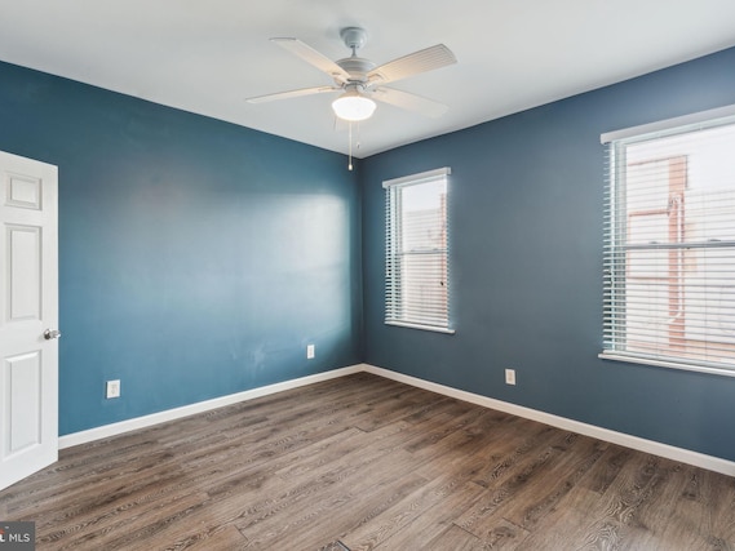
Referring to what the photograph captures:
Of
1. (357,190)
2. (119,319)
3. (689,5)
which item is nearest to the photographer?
(689,5)

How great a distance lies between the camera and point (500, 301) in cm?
354

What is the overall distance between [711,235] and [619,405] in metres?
1.30

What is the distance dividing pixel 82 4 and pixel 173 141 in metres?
1.35

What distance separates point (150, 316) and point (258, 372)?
1.15 m

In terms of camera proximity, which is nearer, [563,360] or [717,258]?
[717,258]

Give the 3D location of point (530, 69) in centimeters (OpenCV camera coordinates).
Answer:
(109, -139, 264)

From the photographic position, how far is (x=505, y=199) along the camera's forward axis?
349 centimetres

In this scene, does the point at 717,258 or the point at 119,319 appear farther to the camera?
the point at 119,319

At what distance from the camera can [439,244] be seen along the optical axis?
4.06 m

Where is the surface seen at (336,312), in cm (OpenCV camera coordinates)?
(-37, 44, 453)

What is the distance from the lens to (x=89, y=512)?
6.60 ft

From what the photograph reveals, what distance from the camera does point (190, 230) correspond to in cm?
336

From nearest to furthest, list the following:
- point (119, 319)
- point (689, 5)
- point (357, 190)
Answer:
point (689, 5) → point (119, 319) → point (357, 190)

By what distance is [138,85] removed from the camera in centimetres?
283

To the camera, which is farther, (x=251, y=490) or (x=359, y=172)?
(x=359, y=172)

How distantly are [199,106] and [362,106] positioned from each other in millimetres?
1844

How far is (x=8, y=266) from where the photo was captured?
2263mm

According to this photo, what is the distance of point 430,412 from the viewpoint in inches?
137

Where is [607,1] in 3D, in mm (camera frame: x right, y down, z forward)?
(1201, -1371, 1980)

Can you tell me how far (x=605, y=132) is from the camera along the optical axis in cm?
290

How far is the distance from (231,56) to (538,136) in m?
2.43

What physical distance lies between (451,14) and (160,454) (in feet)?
10.7
